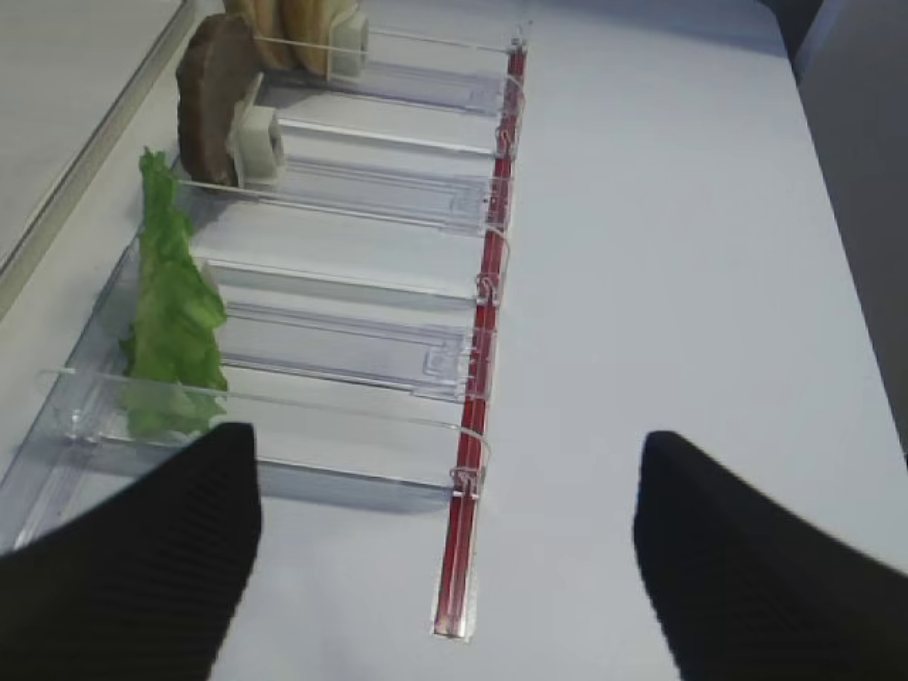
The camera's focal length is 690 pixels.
[request] Compute the distance from the fingertips to the lettuce leaf at (172, 346).
Options: 0.183 m | 0.098 m | 0.344 m
[reply] 0.183 m
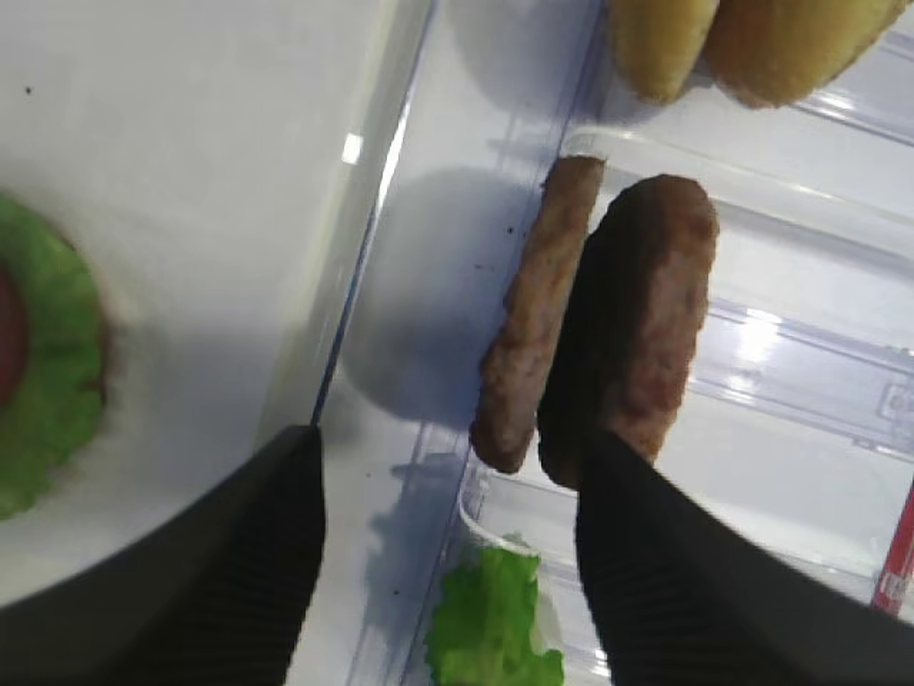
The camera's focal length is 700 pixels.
[request] Compute the distance from the fingertips to the lettuce leaf at (477, 642).
Options: 0.215 m | 0.358 m | 0.128 m
[reply] 0.128 m
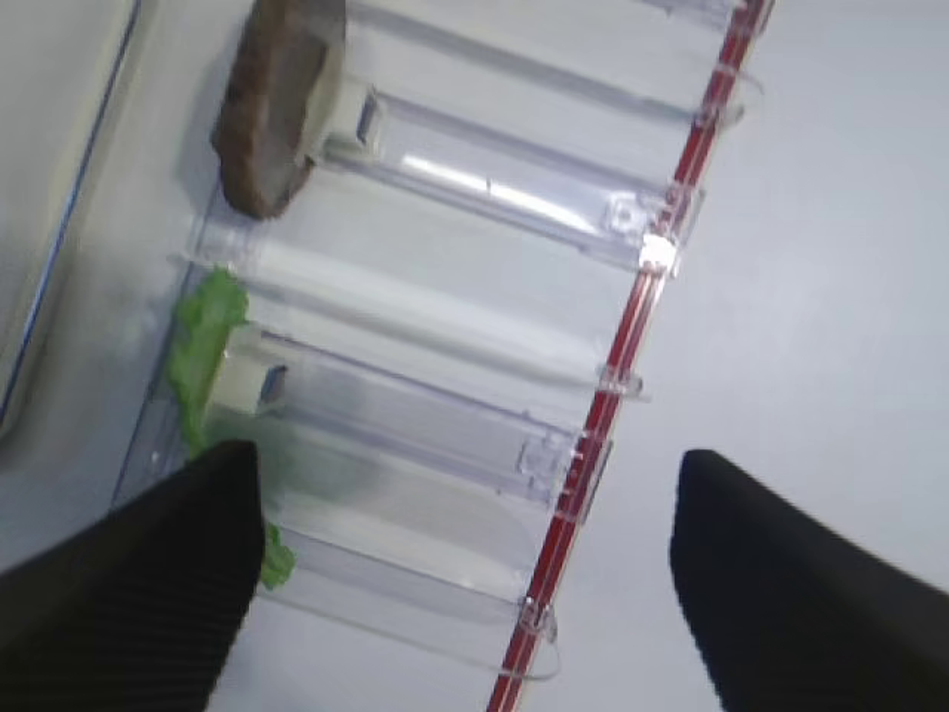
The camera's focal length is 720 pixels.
[request] Compute the distance from the fingertips to the red strip at (647, 288).
Options: 0.199 m | 0.301 m
[reply] 0.199 m
